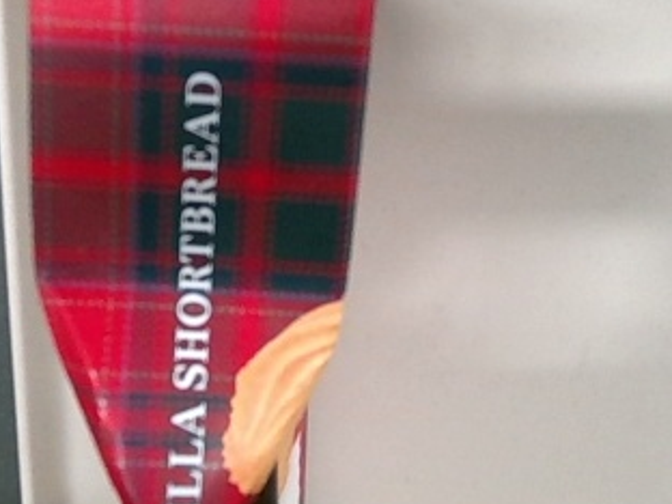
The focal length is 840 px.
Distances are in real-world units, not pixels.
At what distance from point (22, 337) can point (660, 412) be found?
0.557 feet

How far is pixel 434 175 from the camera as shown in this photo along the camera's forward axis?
0.211 metres

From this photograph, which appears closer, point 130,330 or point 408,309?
point 130,330

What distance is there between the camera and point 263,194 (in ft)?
0.336

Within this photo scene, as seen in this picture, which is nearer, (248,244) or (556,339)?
(248,244)

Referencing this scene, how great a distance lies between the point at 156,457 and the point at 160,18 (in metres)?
0.057

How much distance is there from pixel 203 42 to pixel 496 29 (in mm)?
123

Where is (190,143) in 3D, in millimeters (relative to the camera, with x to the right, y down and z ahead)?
(-18, -13, 100)

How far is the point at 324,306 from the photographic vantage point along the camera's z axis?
0.107 m

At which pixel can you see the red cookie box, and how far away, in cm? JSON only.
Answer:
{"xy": [207, 259], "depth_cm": 10.4}

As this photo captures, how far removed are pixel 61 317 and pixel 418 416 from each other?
140mm

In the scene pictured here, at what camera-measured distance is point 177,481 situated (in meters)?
0.111

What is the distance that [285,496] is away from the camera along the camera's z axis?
226 millimetres

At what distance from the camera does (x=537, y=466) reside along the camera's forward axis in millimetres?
236

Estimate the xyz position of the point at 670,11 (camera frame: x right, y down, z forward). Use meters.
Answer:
(0.081, -0.059, 0.207)

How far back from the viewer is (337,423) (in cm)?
22.6

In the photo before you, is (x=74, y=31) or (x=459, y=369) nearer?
(x=74, y=31)

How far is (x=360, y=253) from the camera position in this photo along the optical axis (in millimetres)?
215
